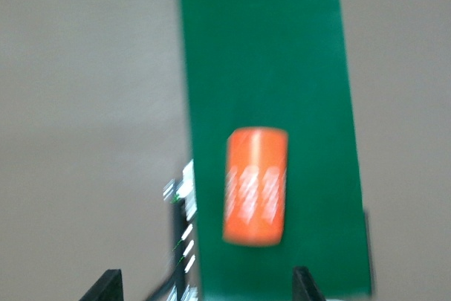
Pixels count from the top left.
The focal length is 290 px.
**Question:** Along the approach axis only, how far from the fingertips to the orange cylinder?
**Answer:** approximately 7.8 centimeters

**Question:** How far forward until the jaws are level with the conveyor belt?
**Answer:** approximately 11.2 centimeters

**Question:** With depth held fixed, what translation aligns the gripper with the orange cylinder?
**Answer:** right by 3.4 centimeters, up by 3.9 centimeters

**Question:** Say the move that gets the fingers lined up with the conveyor belt.
**Answer:** right by 6.3 centimeters, up by 13.8 centimeters

